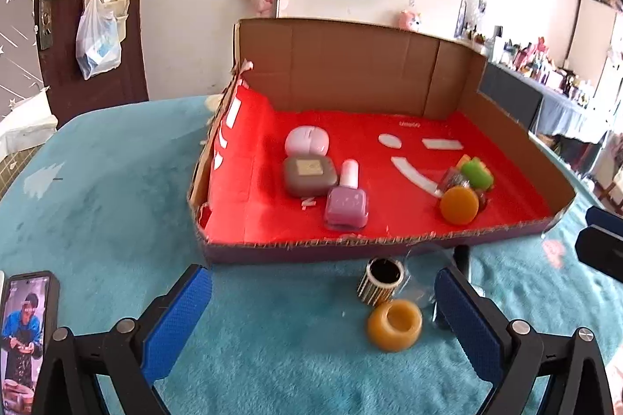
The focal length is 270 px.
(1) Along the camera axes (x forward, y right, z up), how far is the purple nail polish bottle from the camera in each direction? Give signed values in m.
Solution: (0.220, 0.020, -0.011)
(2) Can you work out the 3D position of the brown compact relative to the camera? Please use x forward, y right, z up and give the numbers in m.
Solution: (0.243, -0.010, 0.012)
